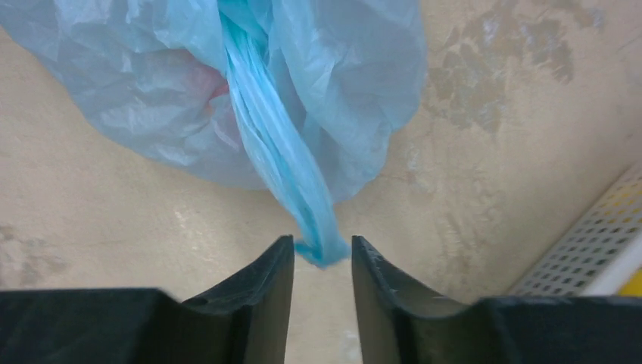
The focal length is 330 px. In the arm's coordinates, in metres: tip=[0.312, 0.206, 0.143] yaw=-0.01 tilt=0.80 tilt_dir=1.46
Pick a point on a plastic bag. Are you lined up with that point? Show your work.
Plastic bag: pixel (326, 79)
Going straight down, the gripper lands at: (322, 243)
Error right in the picture: about 0.001 m
Error up in the picture: about 0.072 m
Picture right, in the arm's axes = (cos(yaw), sin(yaw)) = (cos(-0.01), sin(-0.01)) = (1.000, -0.010)
Picture up, in the arm's axes = (-sin(yaw), cos(yaw)) = (0.010, 1.000)
Move = error right * picture right + error up * picture up = 0.001 * (1.000, -0.010) + 0.072 * (0.010, 1.000) = (0.002, 0.072) m
New position = tip + move = (0.312, 0.206) + (0.002, 0.072) = (0.314, 0.278) m
Distance to move = sqrt(0.002^2 + 0.072^2) = 0.072 m
Lined up (within 0.02 m)? 0.072 >= 0.02, so no
